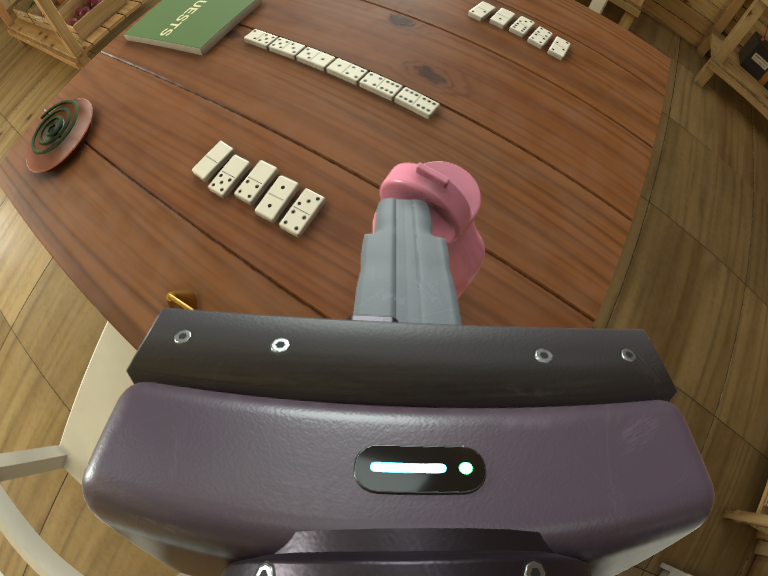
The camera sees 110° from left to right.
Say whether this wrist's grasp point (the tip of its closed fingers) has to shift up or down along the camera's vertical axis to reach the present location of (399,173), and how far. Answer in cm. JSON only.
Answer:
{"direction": "up", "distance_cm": 1.9}

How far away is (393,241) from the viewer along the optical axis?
127mm

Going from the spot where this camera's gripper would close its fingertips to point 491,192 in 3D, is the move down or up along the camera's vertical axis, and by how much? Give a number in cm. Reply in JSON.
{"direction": "up", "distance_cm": 7.8}

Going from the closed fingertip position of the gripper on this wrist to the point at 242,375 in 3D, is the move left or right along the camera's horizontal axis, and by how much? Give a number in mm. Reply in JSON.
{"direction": "left", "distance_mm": 32}

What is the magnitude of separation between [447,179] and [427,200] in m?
0.01

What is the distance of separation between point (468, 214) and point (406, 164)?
0.109 ft

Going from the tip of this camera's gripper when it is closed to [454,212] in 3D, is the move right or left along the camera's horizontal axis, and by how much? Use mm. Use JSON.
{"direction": "right", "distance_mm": 21}

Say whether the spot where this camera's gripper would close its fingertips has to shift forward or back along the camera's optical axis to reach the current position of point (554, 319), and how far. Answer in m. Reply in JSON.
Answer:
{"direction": "forward", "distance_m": 0.219}

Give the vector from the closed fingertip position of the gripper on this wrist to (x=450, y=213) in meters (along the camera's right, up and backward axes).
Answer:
(0.019, 0.002, 0.007)

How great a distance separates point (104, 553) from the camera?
34.52 inches

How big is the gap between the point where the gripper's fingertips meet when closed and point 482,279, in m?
0.25

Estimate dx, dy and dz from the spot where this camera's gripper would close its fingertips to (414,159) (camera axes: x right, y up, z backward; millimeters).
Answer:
(27, 116, -269)

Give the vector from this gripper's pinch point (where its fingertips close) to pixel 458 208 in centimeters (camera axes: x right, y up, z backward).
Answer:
(2.2, 0.4, 0.6)

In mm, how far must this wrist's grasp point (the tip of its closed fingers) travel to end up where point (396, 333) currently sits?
92

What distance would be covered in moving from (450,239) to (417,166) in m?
0.04

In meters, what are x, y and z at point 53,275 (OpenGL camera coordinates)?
(-1.249, 0.047, -1.147)

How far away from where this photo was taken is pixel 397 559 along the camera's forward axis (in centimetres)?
3.7

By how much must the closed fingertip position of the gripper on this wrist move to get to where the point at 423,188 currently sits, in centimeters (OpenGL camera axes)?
(0.8, 1.1, 1.0)

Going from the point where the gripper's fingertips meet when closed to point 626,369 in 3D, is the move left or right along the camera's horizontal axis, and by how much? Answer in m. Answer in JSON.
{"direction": "right", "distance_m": 0.042}

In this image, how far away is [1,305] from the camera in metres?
1.10
